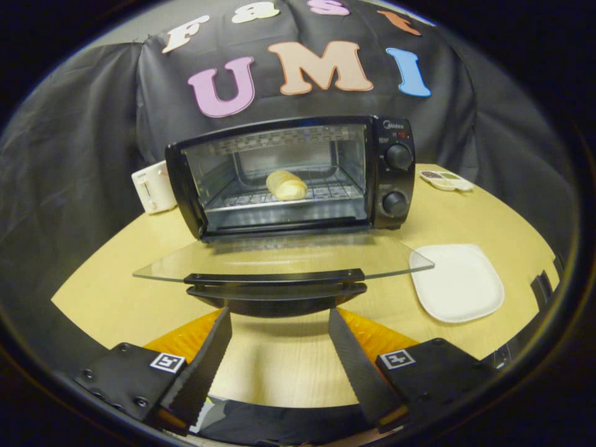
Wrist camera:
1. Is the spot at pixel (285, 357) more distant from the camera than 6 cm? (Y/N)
Y
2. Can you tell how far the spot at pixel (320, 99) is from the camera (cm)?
60.9 cm
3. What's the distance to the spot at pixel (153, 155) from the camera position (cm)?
75.8 cm
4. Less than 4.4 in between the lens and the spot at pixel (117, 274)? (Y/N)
N
